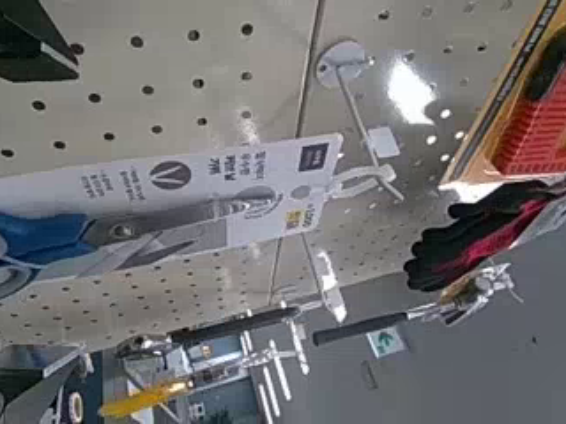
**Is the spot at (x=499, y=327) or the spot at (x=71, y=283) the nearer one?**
spot at (x=71, y=283)

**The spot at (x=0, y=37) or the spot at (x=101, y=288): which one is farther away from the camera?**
spot at (x=101, y=288)

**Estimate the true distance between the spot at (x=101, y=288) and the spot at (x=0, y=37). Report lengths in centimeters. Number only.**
31

